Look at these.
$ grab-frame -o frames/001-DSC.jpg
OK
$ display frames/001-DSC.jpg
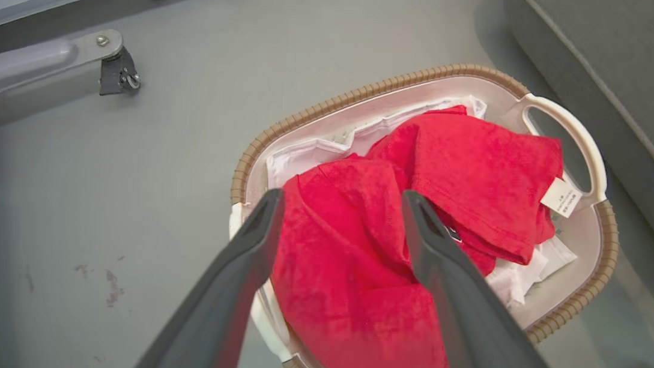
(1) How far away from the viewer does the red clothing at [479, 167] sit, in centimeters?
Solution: about 25 cm
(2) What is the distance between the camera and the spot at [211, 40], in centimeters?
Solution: about 47 cm
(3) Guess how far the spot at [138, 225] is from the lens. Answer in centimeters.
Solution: about 37 cm
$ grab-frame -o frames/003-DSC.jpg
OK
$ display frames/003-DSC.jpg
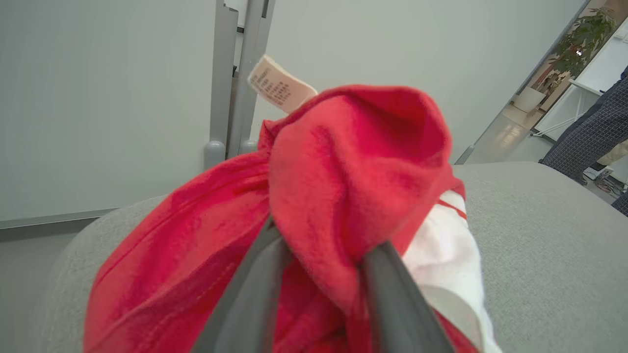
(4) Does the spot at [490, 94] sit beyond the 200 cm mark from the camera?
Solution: no
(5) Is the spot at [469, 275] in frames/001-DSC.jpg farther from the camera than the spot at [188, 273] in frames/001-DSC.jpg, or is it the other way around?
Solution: the spot at [188, 273] in frames/001-DSC.jpg
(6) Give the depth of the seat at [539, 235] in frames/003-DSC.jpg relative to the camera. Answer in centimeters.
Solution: about 31 cm
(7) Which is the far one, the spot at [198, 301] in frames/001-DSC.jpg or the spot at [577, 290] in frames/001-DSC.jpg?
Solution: the spot at [577, 290] in frames/001-DSC.jpg
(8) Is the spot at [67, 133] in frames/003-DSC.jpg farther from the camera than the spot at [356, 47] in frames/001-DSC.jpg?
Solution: no
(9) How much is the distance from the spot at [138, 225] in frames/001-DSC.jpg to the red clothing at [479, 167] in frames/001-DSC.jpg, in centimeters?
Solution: about 40 cm
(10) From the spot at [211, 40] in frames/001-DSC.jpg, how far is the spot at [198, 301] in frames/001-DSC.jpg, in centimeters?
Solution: about 51 cm
